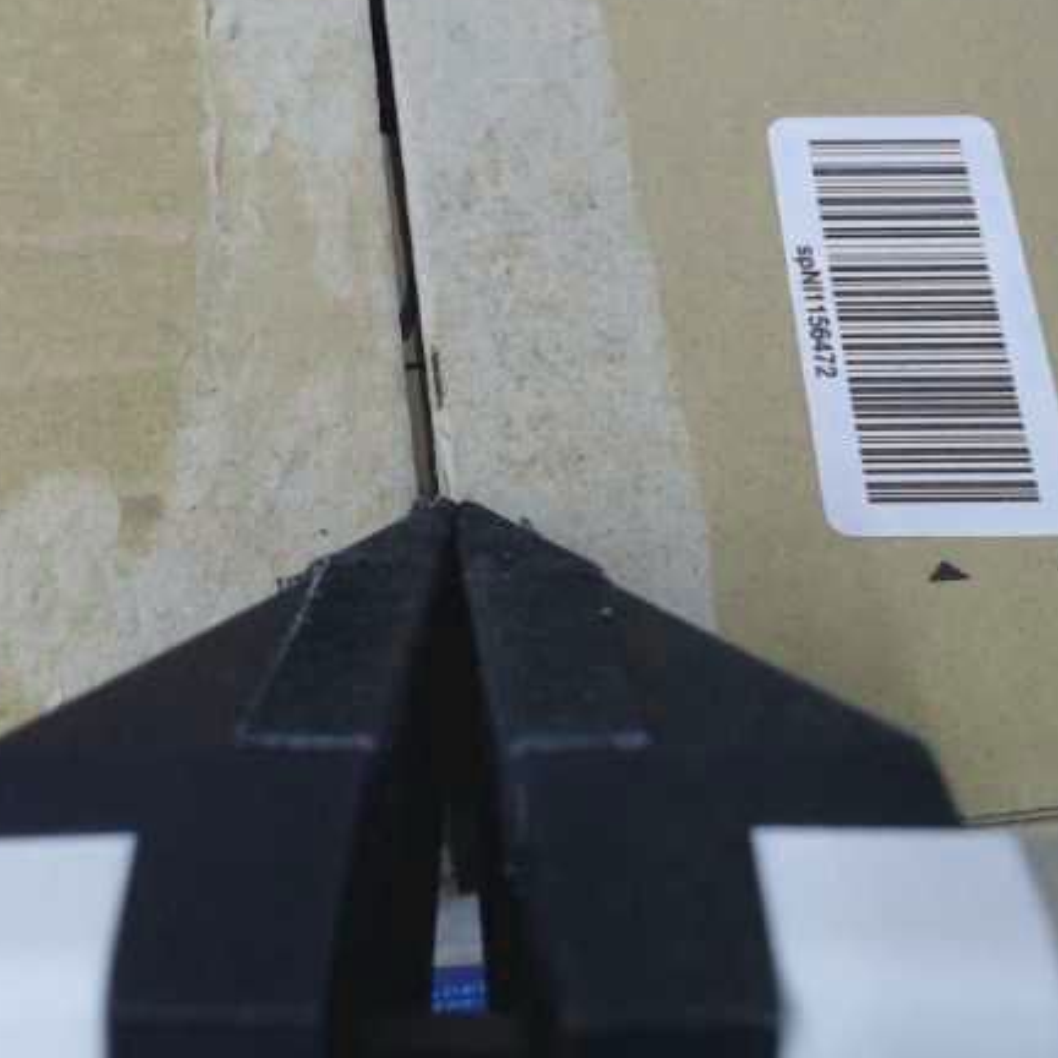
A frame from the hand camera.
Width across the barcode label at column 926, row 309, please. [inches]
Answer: 1.1 inches
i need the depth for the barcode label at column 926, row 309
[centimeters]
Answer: 18.2 centimeters
